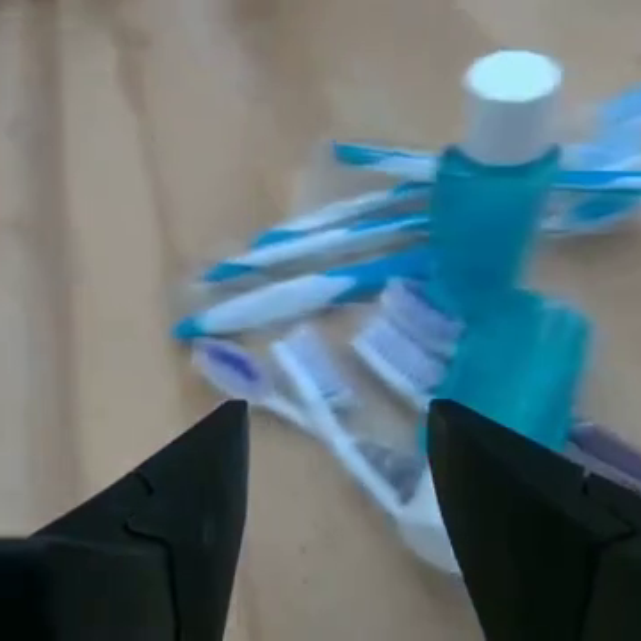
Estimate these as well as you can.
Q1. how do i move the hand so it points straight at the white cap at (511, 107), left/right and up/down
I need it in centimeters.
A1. right 4.5 cm and up 5.6 cm

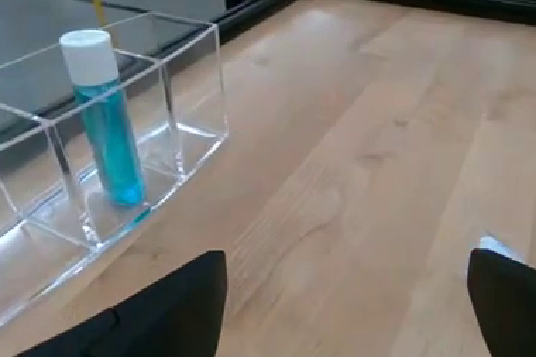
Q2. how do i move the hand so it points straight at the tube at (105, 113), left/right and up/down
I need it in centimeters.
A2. left 10.8 cm and up 1.2 cm

